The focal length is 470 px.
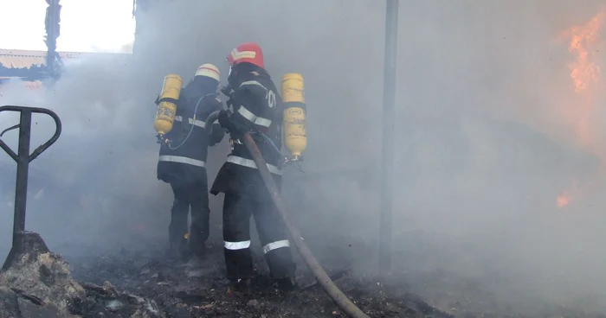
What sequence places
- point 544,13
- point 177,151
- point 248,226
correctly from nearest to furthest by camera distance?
1. point 248,226
2. point 177,151
3. point 544,13

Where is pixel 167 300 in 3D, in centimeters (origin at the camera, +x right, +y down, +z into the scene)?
(-108, 113, 375)

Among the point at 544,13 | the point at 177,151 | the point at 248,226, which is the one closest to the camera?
the point at 248,226

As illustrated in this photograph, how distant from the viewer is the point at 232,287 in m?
4.07

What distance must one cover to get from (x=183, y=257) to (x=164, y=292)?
3.81 feet

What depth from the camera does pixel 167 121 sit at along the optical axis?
5.04 m

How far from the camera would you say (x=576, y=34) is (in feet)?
19.8

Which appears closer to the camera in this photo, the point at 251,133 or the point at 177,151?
the point at 251,133

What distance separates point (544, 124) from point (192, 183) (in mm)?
4458

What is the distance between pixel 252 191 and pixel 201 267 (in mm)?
1106

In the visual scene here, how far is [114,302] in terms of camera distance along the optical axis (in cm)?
316

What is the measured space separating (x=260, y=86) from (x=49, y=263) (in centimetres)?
221

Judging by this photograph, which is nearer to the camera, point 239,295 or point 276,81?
point 239,295

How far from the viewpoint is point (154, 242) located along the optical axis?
599 centimetres

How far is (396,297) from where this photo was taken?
3887 millimetres

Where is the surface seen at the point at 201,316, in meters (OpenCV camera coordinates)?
(-0.73, 1.14, 3.40)

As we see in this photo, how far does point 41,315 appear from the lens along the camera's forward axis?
2.66m

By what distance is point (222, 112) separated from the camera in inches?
173

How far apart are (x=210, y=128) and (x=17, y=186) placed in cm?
224

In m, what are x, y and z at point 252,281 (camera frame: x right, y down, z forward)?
(-0.45, 1.09, 4.20)

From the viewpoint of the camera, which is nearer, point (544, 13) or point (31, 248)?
point (31, 248)

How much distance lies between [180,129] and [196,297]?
6.94 feet

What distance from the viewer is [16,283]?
9.32 ft
